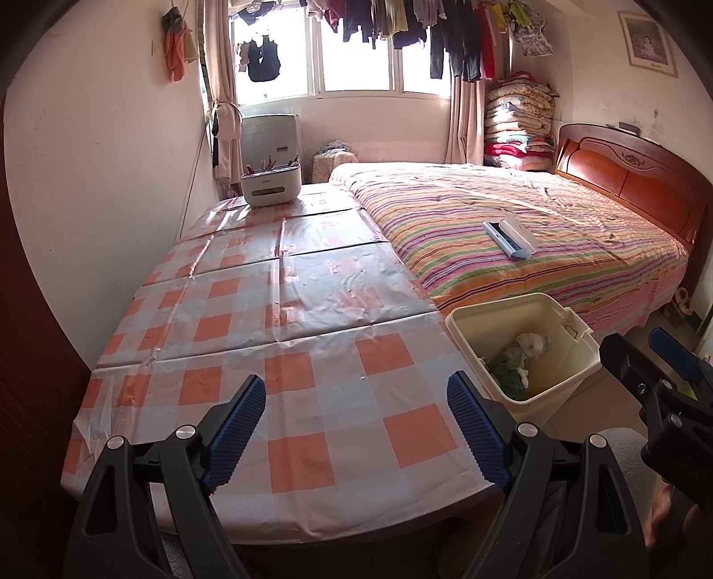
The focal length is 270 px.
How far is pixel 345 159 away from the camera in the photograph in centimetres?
216.6

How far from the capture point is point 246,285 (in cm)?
45.8

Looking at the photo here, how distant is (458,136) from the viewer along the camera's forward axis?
235.9cm

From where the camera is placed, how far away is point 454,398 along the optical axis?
108mm

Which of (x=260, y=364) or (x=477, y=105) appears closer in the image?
(x=260, y=364)

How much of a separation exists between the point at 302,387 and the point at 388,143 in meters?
2.84

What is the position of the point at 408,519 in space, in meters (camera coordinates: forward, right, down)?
(0.164, 0.041, 0.173)

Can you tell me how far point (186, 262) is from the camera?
21.85 inches

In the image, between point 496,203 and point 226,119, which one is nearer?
point 496,203

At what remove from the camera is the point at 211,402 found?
0.857 feet

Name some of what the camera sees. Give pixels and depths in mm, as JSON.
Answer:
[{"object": "flat white case", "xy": [510, 238], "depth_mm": 543}, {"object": "bench", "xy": [276, 311], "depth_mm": 391}, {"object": "white container", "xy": [271, 185], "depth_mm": 797}]

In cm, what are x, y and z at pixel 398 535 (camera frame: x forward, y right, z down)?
(16.6, 3.5, 19.5)

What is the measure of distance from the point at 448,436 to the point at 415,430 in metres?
0.03

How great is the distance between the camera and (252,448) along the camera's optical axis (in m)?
0.22

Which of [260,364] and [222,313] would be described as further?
[222,313]

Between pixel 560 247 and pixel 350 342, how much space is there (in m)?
0.58

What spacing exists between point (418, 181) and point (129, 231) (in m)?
1.09

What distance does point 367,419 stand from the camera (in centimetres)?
24.7
